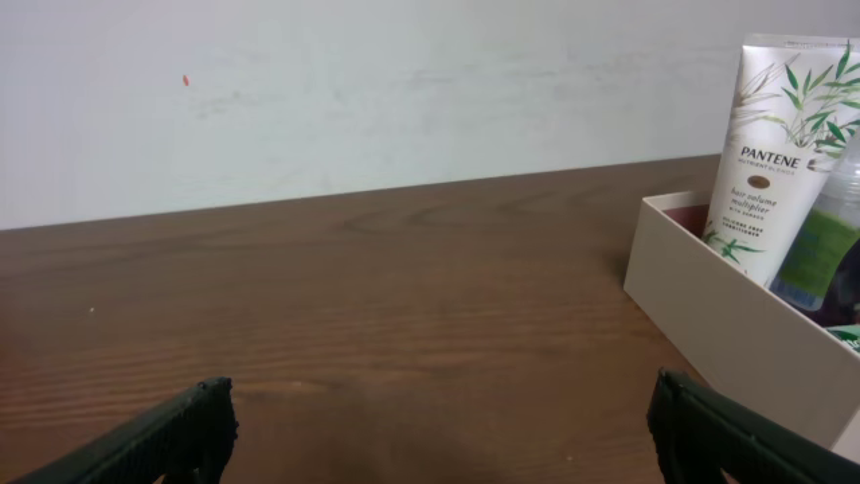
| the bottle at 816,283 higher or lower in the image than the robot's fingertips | higher |
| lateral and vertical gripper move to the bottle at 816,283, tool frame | 28.6 cm to the right and 9.7 cm down |
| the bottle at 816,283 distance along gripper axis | 20.7 cm |
